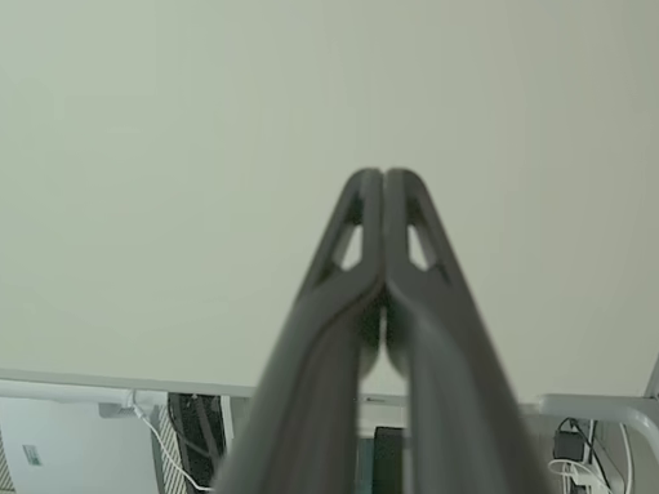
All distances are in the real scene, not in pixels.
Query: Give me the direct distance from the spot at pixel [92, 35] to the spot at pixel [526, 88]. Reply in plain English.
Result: About 19.9 inches.
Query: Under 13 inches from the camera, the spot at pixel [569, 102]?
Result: No
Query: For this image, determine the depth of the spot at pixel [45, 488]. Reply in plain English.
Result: 48.6 inches or so.
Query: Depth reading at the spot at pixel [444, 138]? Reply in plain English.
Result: It's roughly 29.8 inches from the lens.
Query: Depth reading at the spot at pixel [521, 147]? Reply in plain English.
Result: Maybe 29.7 inches.
